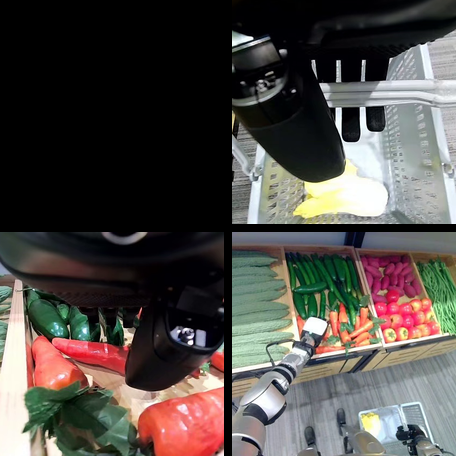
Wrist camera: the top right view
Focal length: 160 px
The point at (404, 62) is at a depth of 32.2 centimeters.
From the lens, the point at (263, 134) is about 6.3 centimeters away.
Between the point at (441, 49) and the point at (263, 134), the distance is 105.5 centimeters.
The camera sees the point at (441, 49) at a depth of 89.2 centimeters.
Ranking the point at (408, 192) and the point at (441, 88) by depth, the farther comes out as the point at (408, 192).
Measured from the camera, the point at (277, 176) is 25.3 centimeters away.
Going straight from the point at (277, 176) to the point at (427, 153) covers 23.3 centimeters.
